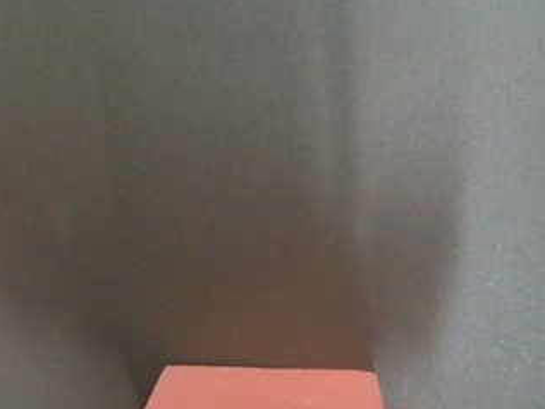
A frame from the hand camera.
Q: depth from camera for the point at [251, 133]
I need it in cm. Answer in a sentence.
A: Its depth is about 17.6 cm.
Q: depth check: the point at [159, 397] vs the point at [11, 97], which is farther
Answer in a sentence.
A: The point at [11, 97] is farther.
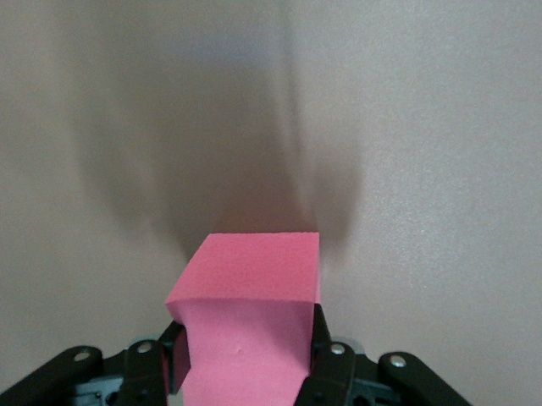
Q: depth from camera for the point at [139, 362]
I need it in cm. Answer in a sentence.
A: Its depth is about 10.6 cm.
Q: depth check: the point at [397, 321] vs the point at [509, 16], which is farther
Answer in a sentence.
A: The point at [397, 321] is farther.
